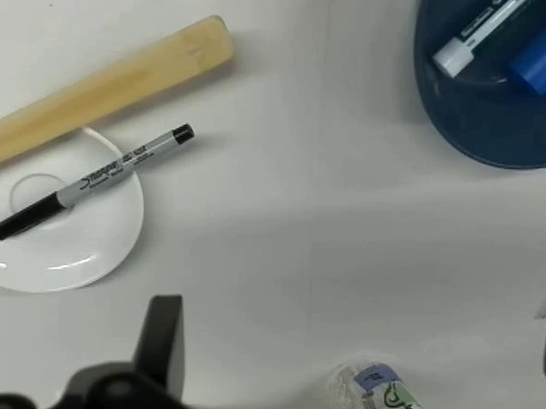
Depth reading at the blue bowl at (515, 137)?
42.2cm
What depth does the camera see the plate at (98, 239) at?
43.0cm
Find out if the black-grey pen at (98, 181) is farther than 76cm from the camera
No
Find the distance between the marker at (500, 5) and the camera.
40.6cm
The spot at (266, 38) and the spot at (193, 365): which is further from the camera?
The spot at (193, 365)
The spot at (22, 257) — depth?
42.2cm
Work out how far the spot at (62, 351) is from the camera's viewpoint.
47.9cm
